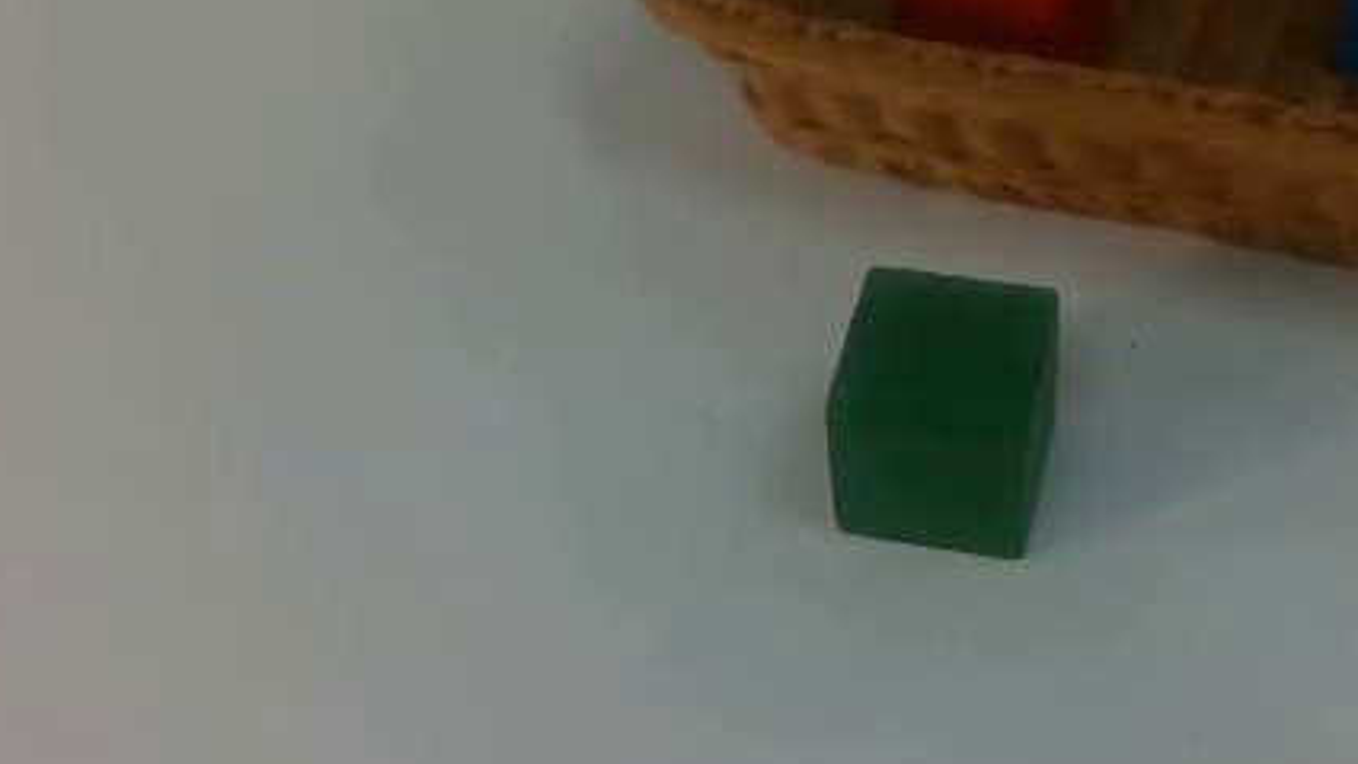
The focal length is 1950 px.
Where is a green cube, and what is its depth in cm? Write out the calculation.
Pixel: (941, 407)
Edges: (921, 543), (963, 275)
Size in pixels = √((963 − 921)² + (543 − 275)²) = 271 px
Actual size ≈ 6.7 cm
Depth = focal length × actual size / size in pixels = 1950 × 6.7 / 271 = 48.2 cm
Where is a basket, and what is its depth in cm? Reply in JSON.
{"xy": [1177, 161], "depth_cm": 51.8}
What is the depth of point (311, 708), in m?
0.47
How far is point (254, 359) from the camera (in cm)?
54.7
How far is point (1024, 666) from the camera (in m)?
0.47
